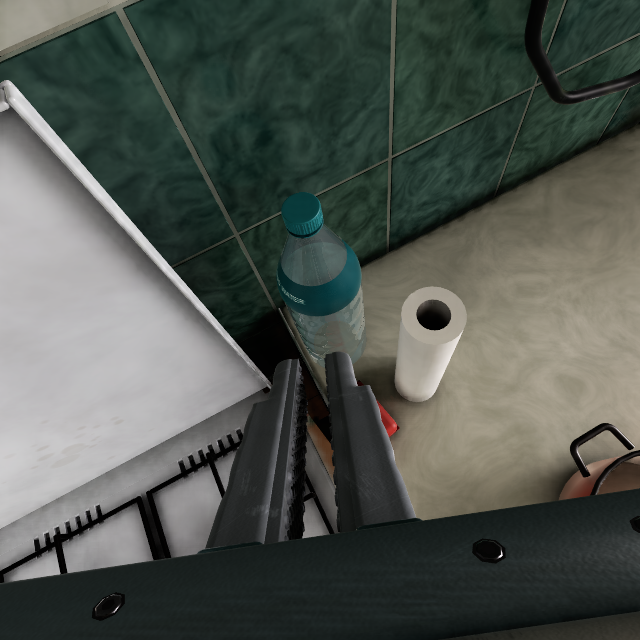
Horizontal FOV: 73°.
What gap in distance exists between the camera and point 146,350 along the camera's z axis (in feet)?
1.37

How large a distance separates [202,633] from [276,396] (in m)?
0.10

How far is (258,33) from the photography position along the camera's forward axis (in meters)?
0.34

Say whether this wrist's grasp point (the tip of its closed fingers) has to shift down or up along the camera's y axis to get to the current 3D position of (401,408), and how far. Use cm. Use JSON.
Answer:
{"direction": "down", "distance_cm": 9.4}

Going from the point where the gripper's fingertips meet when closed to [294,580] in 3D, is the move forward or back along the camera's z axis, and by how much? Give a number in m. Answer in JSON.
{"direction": "back", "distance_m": 0.141}

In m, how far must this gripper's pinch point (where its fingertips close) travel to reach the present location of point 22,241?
0.20

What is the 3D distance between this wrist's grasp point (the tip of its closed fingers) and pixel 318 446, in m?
0.56

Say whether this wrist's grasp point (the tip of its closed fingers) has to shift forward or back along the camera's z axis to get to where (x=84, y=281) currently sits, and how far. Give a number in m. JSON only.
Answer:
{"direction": "forward", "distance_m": 0.102}

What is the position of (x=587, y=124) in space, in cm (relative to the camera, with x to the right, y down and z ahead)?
(42.7, -31.2, 68.7)

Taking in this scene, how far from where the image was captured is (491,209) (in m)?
0.71

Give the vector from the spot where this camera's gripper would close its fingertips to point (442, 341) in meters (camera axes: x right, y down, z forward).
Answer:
(0.113, -0.009, 0.186)

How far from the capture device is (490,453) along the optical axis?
56.0cm

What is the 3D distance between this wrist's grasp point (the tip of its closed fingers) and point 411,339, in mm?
218

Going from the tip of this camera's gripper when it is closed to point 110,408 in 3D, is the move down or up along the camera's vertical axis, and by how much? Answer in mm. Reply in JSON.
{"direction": "down", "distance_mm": 70}

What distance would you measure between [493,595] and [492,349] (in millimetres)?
600

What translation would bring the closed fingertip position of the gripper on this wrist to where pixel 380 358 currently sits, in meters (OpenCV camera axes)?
(0.090, 0.028, 0.424)

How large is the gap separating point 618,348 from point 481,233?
0.25 metres

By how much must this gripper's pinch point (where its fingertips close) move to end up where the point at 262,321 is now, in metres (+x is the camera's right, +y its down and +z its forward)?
(-0.094, -0.026, 0.510)

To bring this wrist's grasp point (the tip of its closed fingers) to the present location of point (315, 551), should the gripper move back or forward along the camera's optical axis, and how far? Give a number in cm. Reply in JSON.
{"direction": "back", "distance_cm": 13.6}

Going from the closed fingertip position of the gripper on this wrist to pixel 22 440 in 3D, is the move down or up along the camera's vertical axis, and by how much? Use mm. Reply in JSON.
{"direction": "down", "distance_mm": 97}
